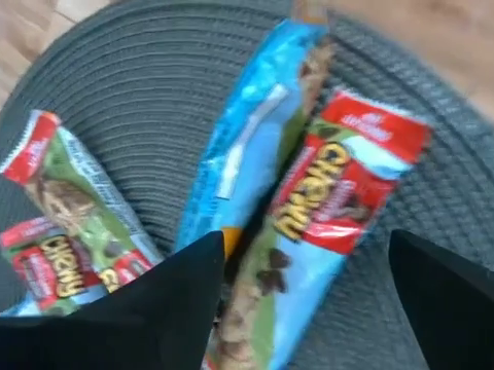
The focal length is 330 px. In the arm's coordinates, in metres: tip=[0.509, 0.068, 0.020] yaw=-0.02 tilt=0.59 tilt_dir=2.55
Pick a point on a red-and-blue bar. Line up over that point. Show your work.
Red-and-blue bar: pixel (322, 222)
Spot straight below the gripper: (308, 242)
Gap right in the picture ~ 0.007 m
Gap up in the picture ~ 0.007 m
Picture right, in the arm's axes = (cos(yaw), sin(yaw)) = (cos(-0.02), sin(-0.02)) = (1.000, -0.020)
Picture up, in the arm's axes = (-sin(yaw), cos(yaw)) = (0.020, 1.000)
Move = gap right * picture right + gap up * picture up = 0.007 * (1.000, -0.020) + 0.007 * (0.020, 1.000) = (0.007, 0.007) m
Goal = tip + move = (0.509, 0.068) + (0.007, 0.007) = (0.516, 0.075) m
Distance to move = sqrt(0.007**2 + 0.007**2) = 0.010 m
Lined up before moving (within 0.02 m)? 0.010 < 0.02, so yes
